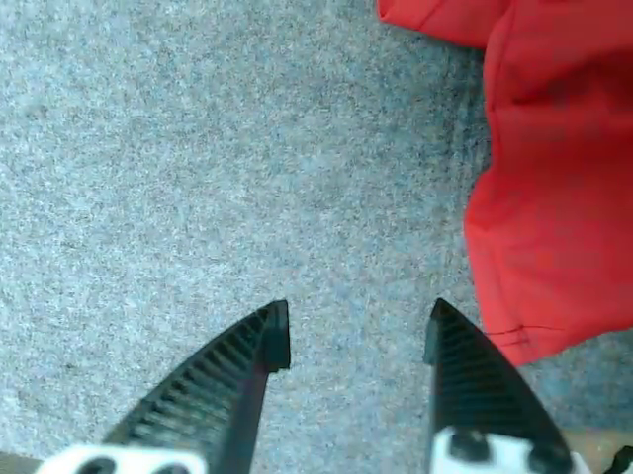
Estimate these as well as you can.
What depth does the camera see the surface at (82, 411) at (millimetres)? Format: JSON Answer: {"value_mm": 292}
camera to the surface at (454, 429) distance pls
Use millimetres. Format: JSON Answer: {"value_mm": 81}
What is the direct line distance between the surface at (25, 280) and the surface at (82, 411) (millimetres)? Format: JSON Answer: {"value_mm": 92}
